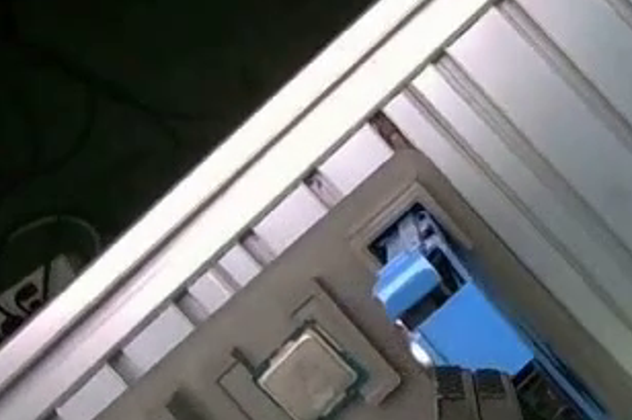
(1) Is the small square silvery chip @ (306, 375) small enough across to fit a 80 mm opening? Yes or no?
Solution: yes
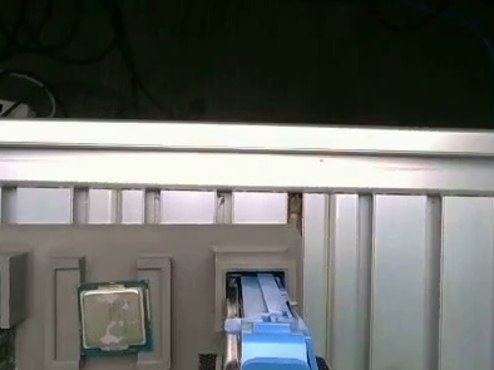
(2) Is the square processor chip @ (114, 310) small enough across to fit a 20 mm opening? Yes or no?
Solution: no
